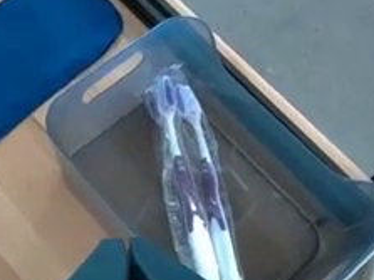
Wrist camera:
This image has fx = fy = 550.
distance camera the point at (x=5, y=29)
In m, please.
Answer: 0.45
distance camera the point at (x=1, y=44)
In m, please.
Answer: 0.44
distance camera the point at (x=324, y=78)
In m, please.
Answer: 1.54
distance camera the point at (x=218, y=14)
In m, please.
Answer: 1.57
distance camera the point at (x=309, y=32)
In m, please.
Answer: 1.60
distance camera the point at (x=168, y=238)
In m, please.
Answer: 0.40
